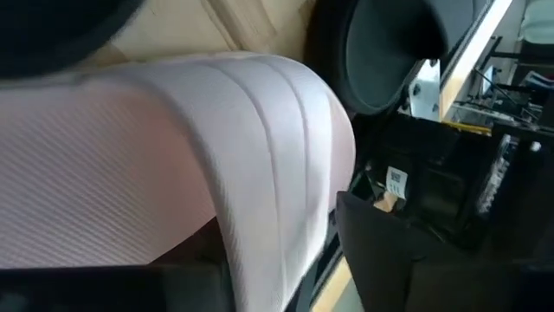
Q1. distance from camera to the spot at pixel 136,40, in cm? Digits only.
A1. 10

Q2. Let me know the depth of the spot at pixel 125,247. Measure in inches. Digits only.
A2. 4

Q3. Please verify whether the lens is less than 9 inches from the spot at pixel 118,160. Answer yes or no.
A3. yes

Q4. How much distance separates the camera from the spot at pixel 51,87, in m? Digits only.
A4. 0.08

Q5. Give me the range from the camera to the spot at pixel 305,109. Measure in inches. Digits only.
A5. 4

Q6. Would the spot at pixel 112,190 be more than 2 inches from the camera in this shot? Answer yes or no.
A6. yes

